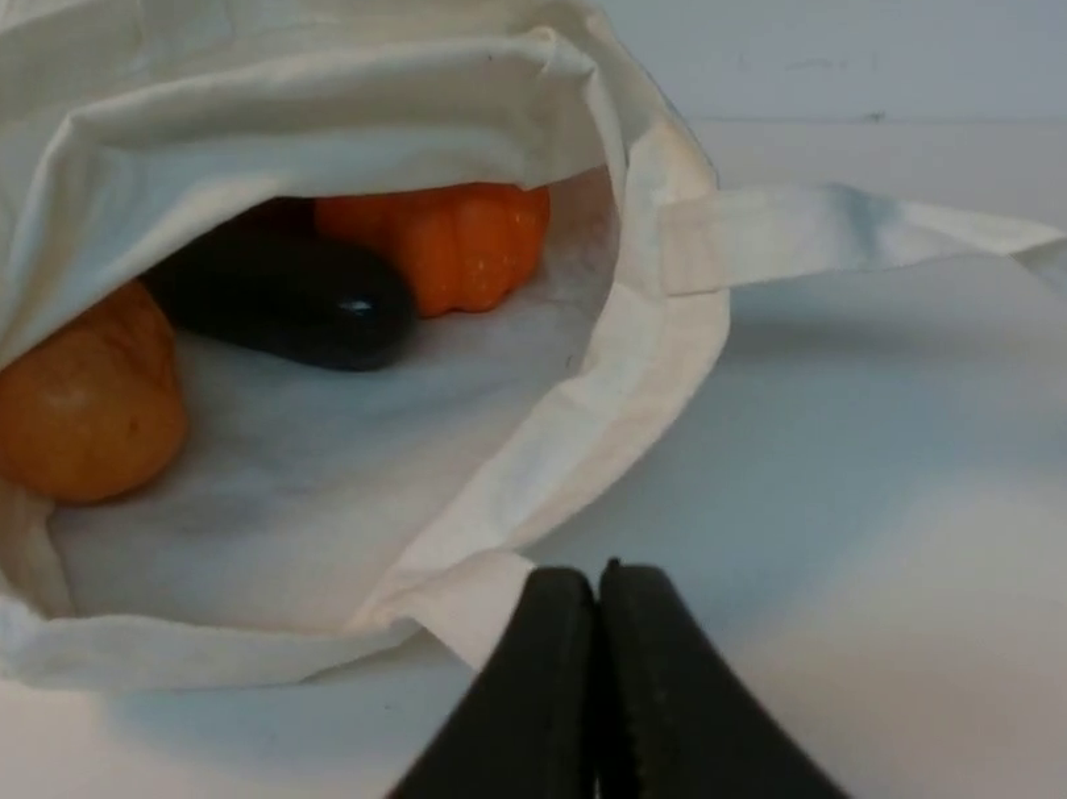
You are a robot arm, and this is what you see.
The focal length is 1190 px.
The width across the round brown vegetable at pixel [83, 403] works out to 5.7 cm.
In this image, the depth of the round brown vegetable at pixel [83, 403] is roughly 31.9 cm.
